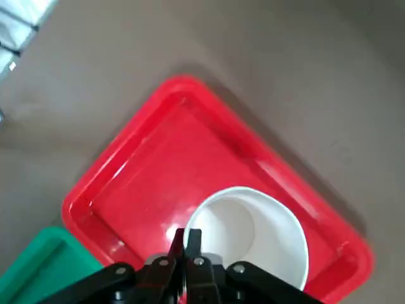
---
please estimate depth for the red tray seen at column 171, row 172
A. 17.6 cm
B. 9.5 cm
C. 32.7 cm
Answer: C
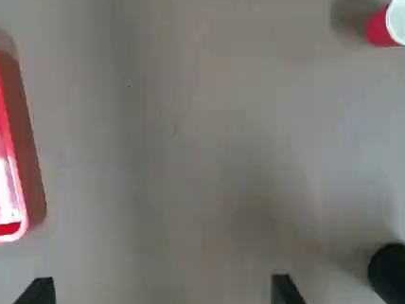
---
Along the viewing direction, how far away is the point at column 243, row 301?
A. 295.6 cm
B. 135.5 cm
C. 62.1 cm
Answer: C
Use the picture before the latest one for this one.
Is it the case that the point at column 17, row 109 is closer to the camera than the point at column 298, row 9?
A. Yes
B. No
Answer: B
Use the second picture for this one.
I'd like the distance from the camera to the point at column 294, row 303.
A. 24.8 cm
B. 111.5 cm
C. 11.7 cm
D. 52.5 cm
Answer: C
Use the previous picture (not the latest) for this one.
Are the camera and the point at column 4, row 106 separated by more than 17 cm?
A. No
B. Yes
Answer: B
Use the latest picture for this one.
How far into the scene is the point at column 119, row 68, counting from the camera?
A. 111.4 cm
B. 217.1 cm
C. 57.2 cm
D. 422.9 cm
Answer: C
